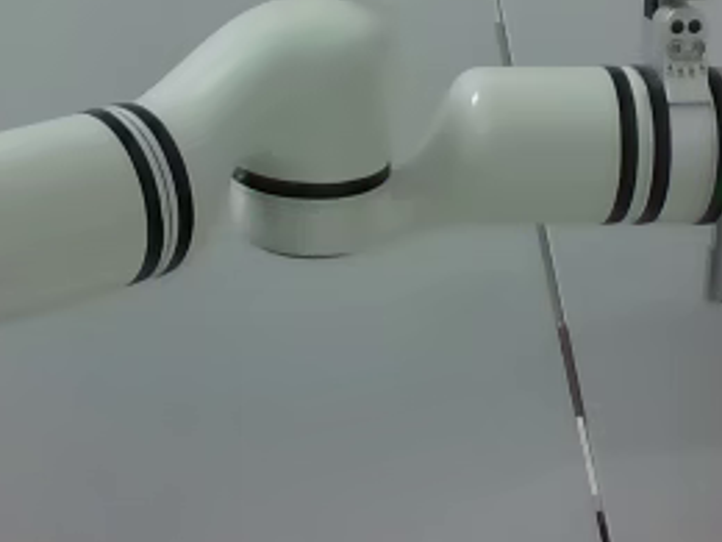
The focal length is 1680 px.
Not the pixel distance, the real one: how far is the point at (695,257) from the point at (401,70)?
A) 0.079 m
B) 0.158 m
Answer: B)
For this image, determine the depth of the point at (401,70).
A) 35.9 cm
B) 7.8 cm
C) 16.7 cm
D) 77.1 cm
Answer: D)
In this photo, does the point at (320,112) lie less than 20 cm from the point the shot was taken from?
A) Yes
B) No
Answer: B)
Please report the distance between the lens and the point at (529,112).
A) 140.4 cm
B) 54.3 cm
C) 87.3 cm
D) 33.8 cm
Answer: B)
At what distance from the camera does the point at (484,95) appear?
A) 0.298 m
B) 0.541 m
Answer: B)
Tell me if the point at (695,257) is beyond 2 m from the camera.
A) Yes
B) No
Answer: B)
